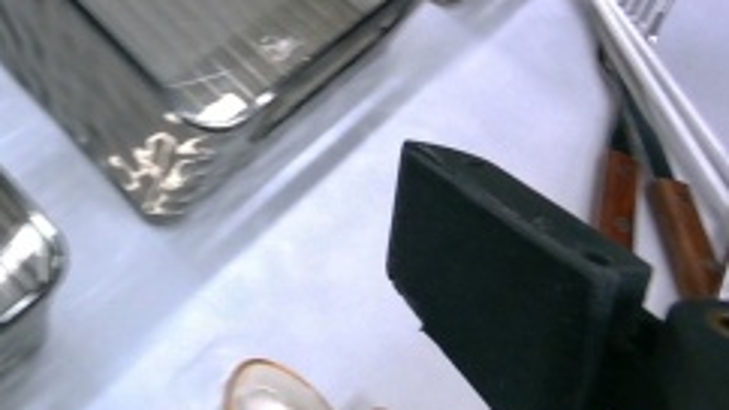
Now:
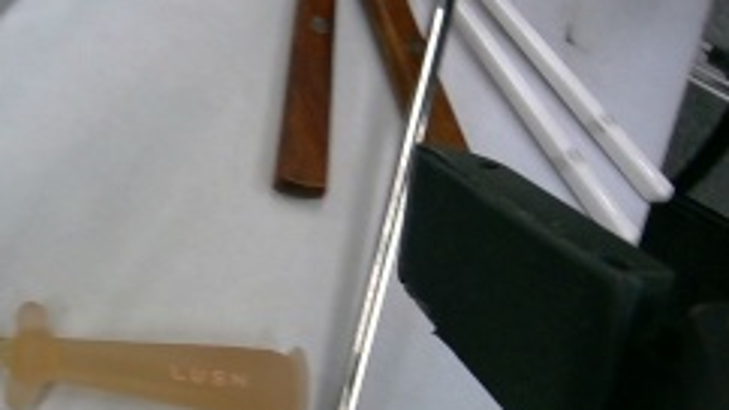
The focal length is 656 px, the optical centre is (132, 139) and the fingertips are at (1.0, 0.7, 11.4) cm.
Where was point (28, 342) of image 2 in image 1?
out of view
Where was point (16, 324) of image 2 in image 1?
out of view
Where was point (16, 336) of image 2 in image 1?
out of view
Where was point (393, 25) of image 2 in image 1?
[689, 240]
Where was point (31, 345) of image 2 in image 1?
out of view
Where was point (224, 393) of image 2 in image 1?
out of view
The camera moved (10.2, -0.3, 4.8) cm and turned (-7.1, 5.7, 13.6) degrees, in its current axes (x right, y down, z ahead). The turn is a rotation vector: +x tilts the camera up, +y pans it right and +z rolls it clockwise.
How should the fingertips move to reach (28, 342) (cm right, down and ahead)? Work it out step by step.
In image 1: out of view, so can't triangulate
Depth ≈ 17.5 cm
Right of the camera = (x - centre x) * depth / focal length = (28 - 132) * 17.5 / 656 = -2.8 cm
Down from the camera = (y - centre y) * depth / focal length = (342 - 139) * 17.5 / 656 = 5.4 cm
Offset = (right, down, depth) - fingertips = (-2.8, 5.4, 17.5) - (1.0, 0.7, 11.4) = (-3.8, 4.7, 6.1) cm
Would the fingertips close on that exact spot? no
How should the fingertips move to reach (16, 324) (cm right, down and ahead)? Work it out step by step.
In image 1: out of view, so can't triangulate
Depth ≈ 18.2 cm
Right of the camera = (x - centre x) * depth / focal length = (16 - 132) * 18.2 / 656 = -3.2 cm
Down from the camera = (y - centre y) * depth / focal length = (324 - 139) * 18.2 / 656 = 5.1 cm
Offset = (right, down, depth) - fingertips = (-3.2, 5.1, 18.2) - (1.0, 0.7, 11.4) = (-4.2, 4.4, 6.8) cm
Would the fingertips close on that exact spot? no
